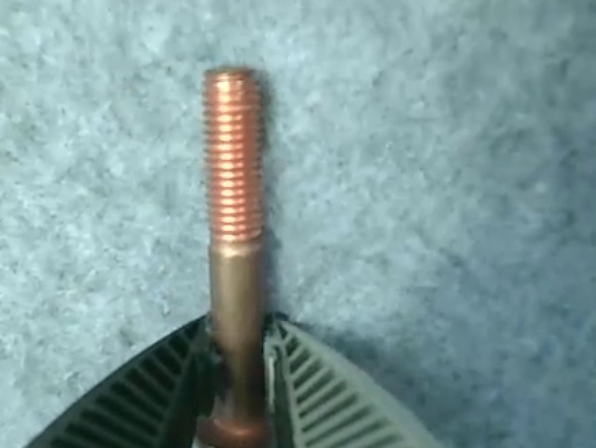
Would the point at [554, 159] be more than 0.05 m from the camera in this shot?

yes

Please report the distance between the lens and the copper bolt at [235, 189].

Its depth is about 0.100 m.

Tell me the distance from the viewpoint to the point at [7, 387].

The camera is 0.121 m from the point at [7, 387].

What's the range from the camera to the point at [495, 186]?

About 0.105 m from the camera.

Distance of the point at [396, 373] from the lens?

Roughly 0.119 m.

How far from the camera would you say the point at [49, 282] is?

That's 0.112 m.

